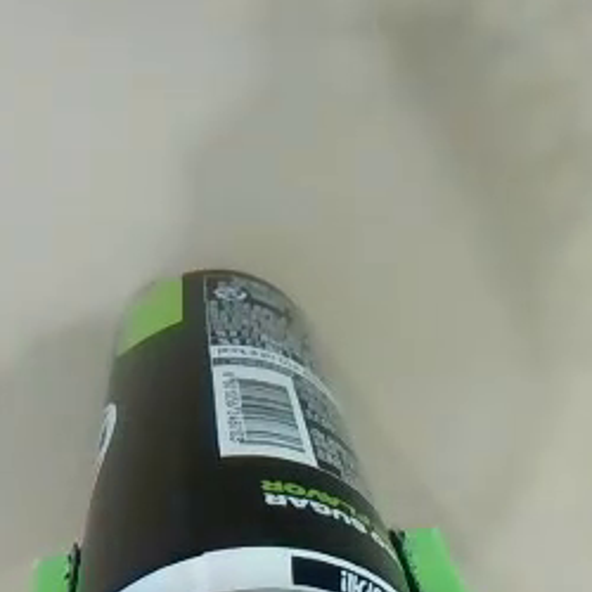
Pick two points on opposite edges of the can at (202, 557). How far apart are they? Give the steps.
True size ≈ 4.9 cm
Endpoints: (78, 573), (386, 534)
Apparent size = √((386 − 78)² + (573 − 534)²) = 310 px
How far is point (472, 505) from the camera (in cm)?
26.3
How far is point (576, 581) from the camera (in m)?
0.275
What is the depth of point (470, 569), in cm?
27.1
